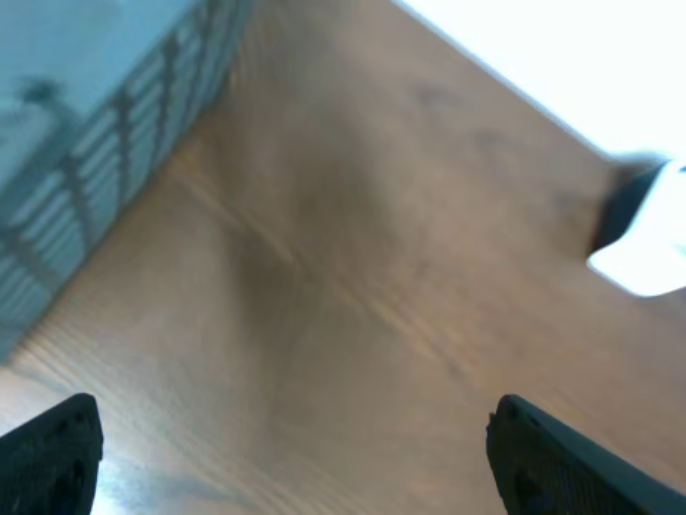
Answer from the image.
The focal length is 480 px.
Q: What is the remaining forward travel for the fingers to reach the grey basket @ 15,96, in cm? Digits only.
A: 6.5
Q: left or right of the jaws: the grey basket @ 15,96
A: left
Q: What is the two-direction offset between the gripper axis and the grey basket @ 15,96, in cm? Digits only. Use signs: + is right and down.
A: [-7.6, -5.3]
